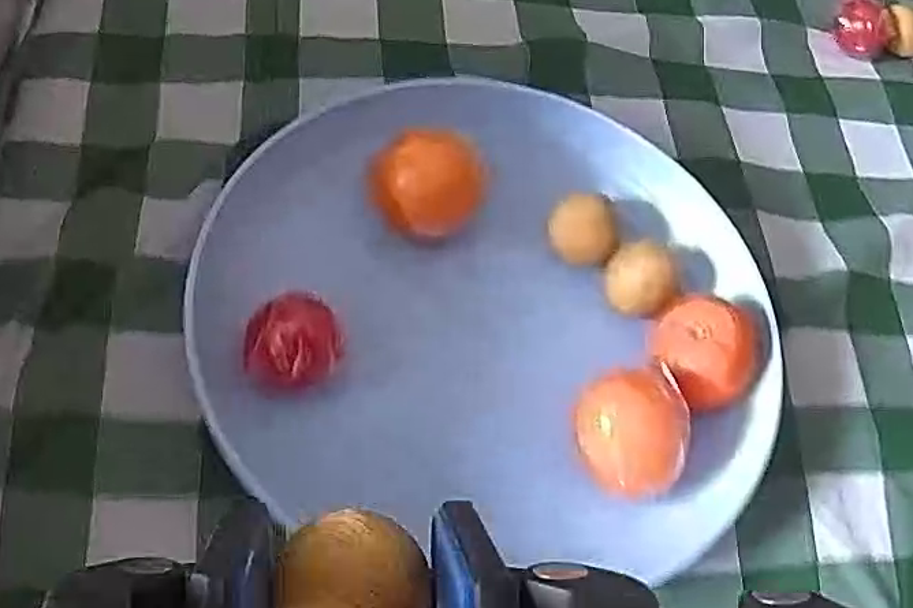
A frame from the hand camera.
**Question:** Was the camera aimed too far right to have the small tan fruit at (640, 275) centred?
a. no b. yes
**Answer:** a

**Question:** If the robot grabbed the small tan fruit at (640, 275) when it meant to grab the red fruit at (290, 343), did it err to the left or right?
a. left b. right
**Answer:** b

**Question:** After spinning the image a full circle, would the red fruit at (290, 343) lie right or left of centre?
a. right b. left
**Answer:** b

